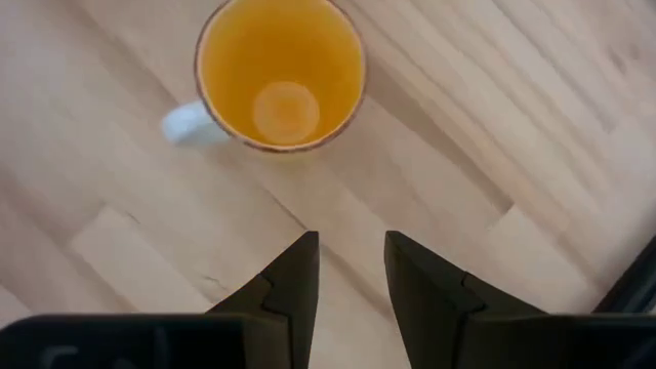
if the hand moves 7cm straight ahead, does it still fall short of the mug Yep.
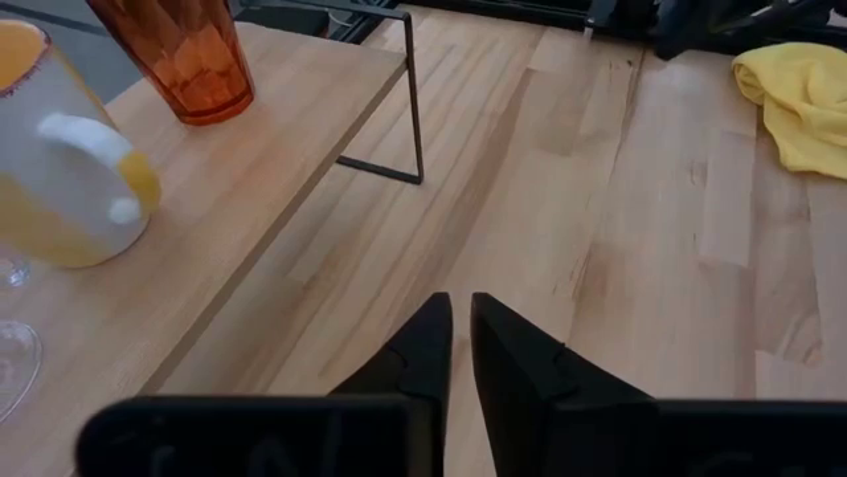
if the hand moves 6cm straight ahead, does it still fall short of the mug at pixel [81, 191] Yep.
